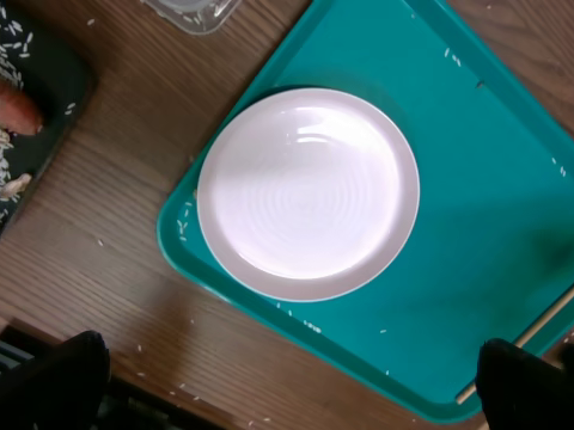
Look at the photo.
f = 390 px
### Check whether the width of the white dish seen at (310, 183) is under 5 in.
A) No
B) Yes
A

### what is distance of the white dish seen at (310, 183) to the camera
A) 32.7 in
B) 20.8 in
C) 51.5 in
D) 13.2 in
D

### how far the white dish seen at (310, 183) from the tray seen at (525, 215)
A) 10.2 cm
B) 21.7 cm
B

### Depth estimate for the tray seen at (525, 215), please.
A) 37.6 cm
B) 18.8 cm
A

